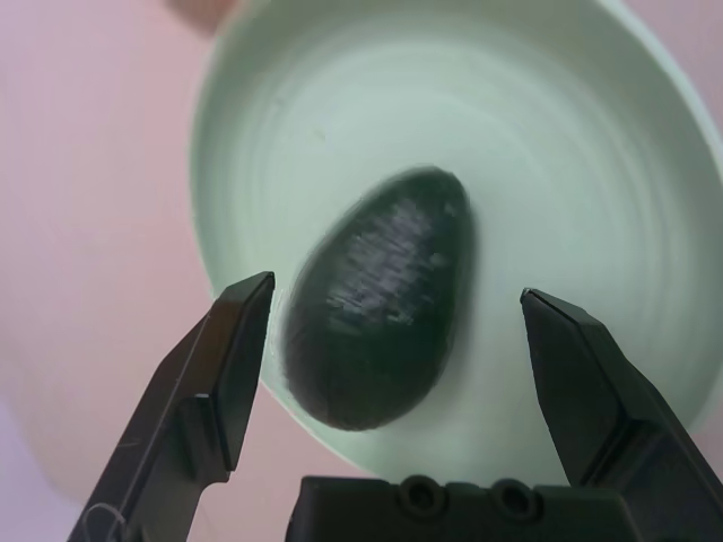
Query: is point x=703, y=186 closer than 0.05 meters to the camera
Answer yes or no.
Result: no
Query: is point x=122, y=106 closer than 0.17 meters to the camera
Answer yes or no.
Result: no
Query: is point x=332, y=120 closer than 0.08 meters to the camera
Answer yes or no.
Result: no
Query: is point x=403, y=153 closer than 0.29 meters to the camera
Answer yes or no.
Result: yes
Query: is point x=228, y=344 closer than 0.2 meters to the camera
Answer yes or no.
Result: yes
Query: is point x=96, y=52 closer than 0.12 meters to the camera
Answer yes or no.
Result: no
